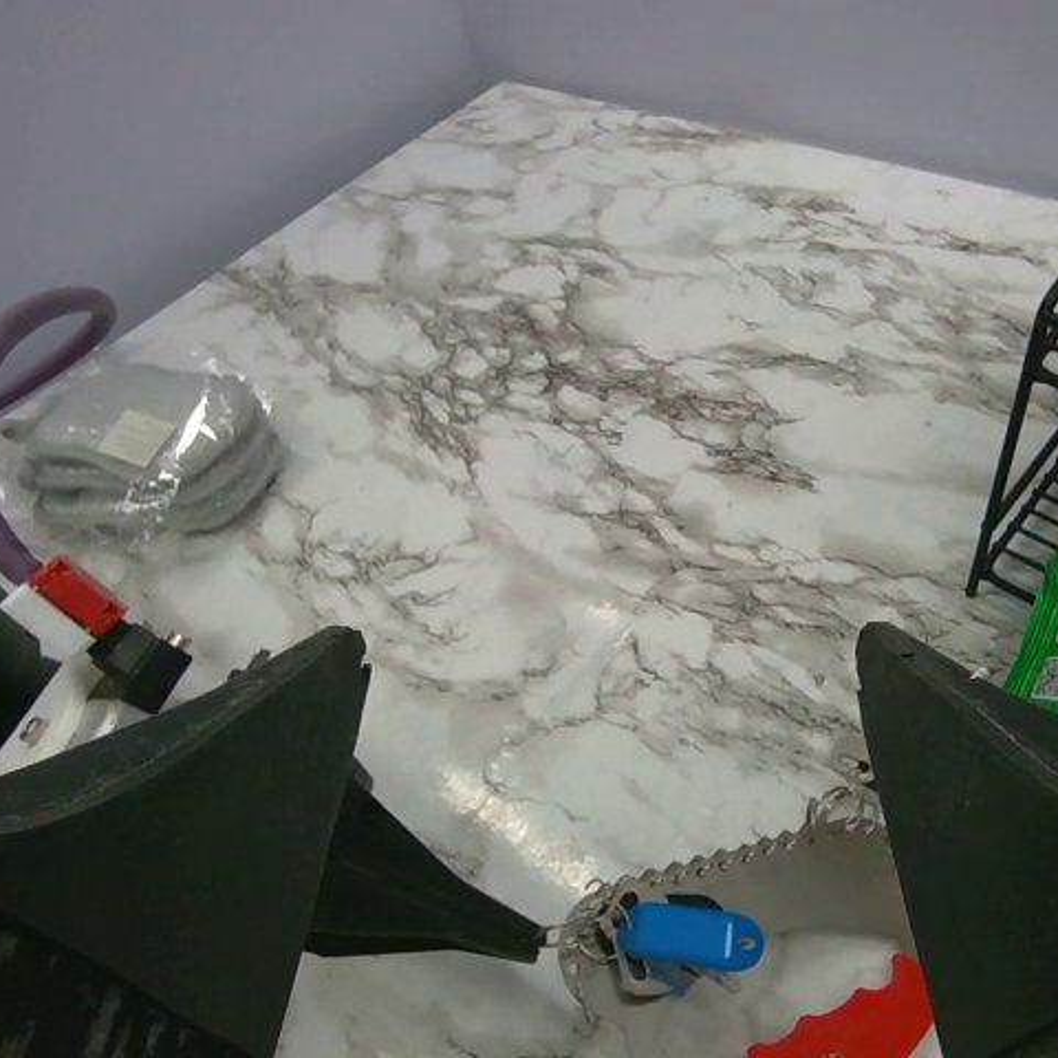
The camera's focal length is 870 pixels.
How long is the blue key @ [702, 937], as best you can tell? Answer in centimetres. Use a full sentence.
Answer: The object referred to as the blue key @ [702, 937] is roughly 4.7 centimeters long.
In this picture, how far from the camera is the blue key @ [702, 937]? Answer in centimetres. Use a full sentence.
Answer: The camera is separated from the blue key @ [702, 937] by 27.7 centimeters.
